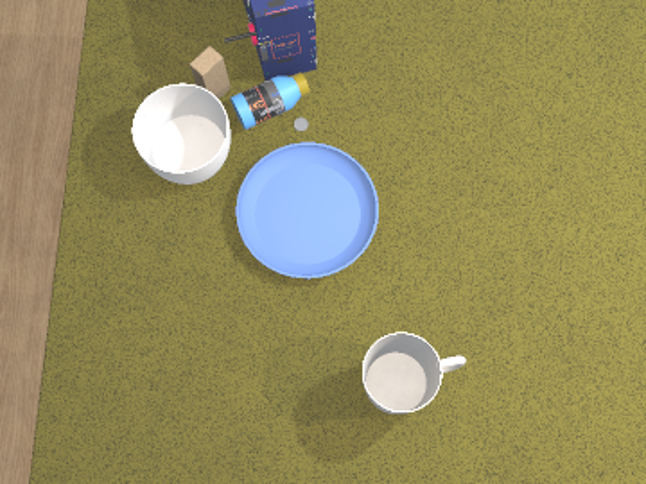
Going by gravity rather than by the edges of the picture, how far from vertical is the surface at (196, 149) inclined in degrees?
90
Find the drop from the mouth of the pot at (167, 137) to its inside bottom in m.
0.071
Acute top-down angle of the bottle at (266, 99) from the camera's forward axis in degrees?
66
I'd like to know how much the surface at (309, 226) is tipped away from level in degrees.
0
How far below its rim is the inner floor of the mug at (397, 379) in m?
0.101
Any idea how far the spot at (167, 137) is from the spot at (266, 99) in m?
0.142
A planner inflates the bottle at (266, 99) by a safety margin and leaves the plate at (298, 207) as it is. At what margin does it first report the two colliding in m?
0.044
